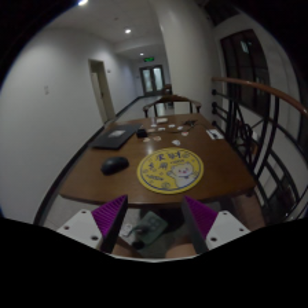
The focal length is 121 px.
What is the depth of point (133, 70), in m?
5.769
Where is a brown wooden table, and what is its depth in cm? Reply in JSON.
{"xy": [207, 149], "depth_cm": 44.9}
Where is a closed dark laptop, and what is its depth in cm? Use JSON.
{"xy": [113, 138], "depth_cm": 64.7}
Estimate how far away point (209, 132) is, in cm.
56.0
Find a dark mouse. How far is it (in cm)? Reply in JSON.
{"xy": [114, 165], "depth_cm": 41.3}
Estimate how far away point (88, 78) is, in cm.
220.7
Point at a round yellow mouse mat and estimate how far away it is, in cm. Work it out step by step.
Pixel: (168, 171)
Opposite edges: (138, 170), (202, 170)
Apparent size = 202 − 138 = 64 px
Actual size ≈ 21.3 cm
Depth = focal length × actual size / apparent size = 121 × 21.3 / 64 = 40.3 cm
